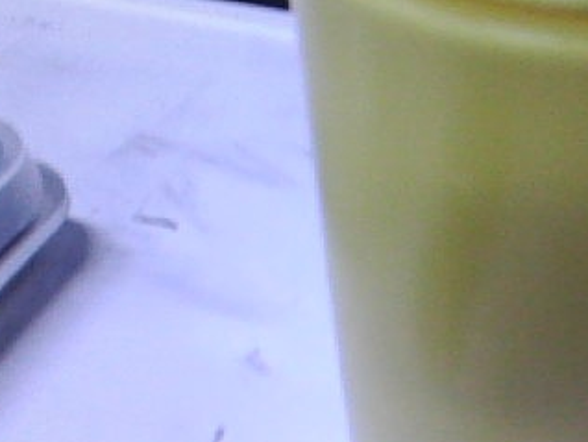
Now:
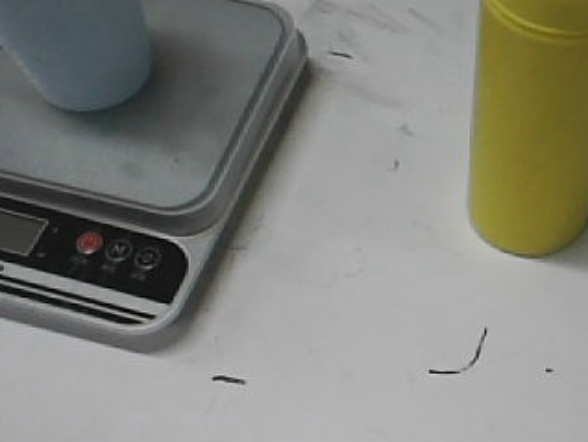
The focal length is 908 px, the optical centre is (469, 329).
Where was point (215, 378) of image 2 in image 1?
out of view
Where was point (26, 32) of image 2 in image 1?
out of view
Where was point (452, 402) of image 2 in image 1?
out of view
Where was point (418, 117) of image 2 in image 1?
[287, 336]
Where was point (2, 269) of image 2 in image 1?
out of view
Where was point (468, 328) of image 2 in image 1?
out of view
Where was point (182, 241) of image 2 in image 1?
out of view
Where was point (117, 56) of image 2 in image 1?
out of view
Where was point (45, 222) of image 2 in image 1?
out of view
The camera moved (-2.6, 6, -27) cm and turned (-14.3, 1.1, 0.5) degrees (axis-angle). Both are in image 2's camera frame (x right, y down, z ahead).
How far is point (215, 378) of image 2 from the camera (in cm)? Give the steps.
Match in image 1: out of view, so can't triangulate
Depth by eye ≈ 42.1 cm
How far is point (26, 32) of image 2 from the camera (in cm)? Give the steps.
Match in image 1: out of view, so can't triangulate
Depth by eye ≈ 39.1 cm
